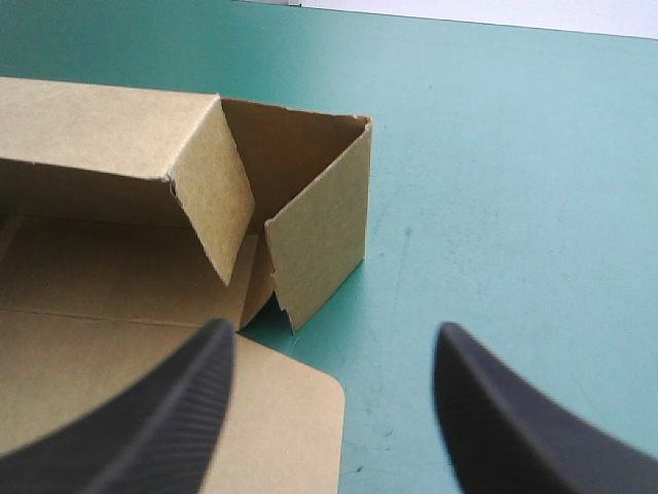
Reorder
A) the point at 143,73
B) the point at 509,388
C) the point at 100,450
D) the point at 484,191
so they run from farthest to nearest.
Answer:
1. the point at 143,73
2. the point at 484,191
3. the point at 509,388
4. the point at 100,450

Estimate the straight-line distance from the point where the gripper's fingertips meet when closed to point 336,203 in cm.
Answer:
23.8

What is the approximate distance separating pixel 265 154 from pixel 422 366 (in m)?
0.21

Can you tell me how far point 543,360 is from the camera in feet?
1.38

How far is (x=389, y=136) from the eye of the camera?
56.7cm

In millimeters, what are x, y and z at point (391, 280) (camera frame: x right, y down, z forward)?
(58, 52, 462)

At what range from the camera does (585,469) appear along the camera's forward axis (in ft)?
0.21

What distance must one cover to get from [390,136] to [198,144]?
28.7cm

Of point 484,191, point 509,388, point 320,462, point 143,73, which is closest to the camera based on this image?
point 509,388

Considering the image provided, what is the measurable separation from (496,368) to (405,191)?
43.2cm

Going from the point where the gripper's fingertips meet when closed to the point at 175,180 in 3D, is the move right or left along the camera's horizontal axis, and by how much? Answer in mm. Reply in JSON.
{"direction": "left", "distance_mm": 93}

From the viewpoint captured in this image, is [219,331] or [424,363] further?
[424,363]

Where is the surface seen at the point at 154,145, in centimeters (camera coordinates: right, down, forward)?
(-10.5, -4.7, 31.1)

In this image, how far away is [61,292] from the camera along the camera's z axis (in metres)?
0.45

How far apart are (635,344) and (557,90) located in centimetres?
31.9

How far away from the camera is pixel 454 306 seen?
447 millimetres

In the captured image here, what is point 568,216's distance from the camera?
503 millimetres

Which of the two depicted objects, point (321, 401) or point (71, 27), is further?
point (71, 27)

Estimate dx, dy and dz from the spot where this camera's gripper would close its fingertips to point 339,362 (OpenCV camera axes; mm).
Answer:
(9, 83, 296)

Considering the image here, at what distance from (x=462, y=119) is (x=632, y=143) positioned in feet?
0.60

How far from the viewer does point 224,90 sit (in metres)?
0.61

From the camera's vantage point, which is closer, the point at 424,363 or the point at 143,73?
the point at 424,363

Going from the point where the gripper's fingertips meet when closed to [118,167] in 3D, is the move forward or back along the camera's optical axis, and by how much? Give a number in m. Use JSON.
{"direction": "forward", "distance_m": 0.176}

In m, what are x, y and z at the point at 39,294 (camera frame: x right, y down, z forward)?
(-0.253, 0.063, 0.451)

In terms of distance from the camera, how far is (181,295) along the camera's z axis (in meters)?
0.45

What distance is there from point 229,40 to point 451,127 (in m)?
0.31

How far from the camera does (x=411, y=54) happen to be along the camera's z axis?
65.1cm
